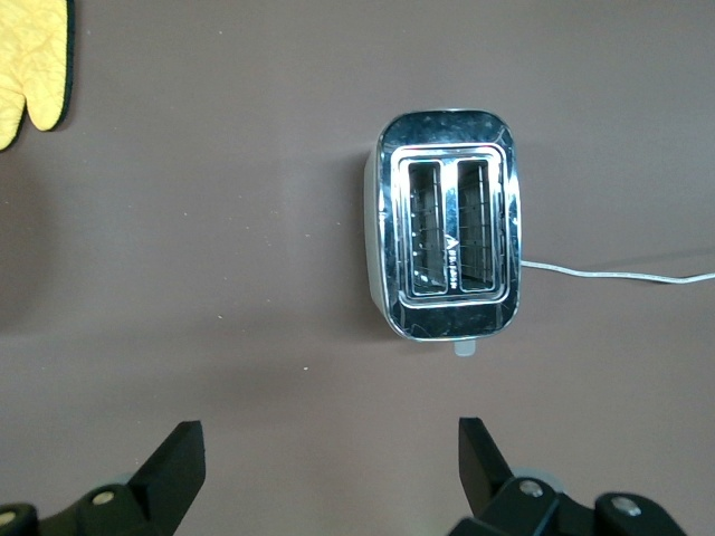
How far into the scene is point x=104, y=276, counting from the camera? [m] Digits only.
0.607
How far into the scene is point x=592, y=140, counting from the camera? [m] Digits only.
0.642
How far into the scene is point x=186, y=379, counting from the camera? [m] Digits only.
0.625
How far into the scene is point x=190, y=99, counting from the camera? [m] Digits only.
0.601
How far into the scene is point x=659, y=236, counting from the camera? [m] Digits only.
0.658
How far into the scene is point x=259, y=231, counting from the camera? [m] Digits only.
0.618
